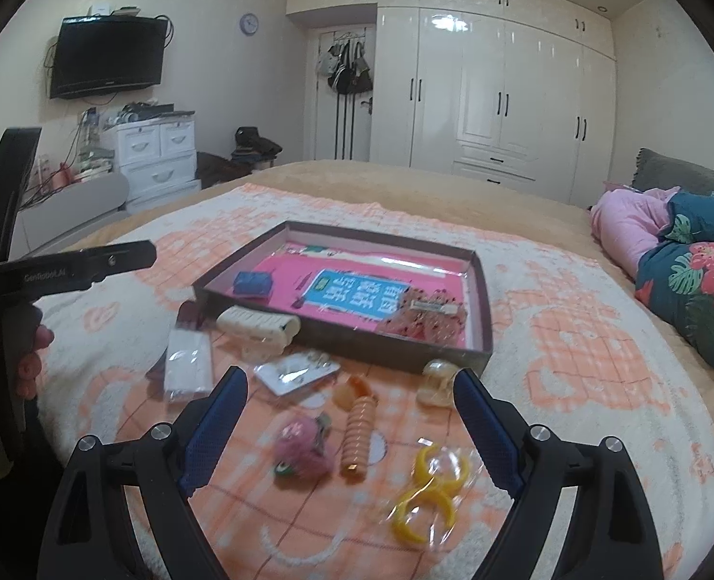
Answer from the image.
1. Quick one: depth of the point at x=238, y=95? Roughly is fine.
1.99 metres
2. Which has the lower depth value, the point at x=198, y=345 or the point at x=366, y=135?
the point at x=198, y=345
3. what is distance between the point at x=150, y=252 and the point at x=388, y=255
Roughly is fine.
0.34 metres
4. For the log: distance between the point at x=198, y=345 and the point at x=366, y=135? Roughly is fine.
3.26 metres
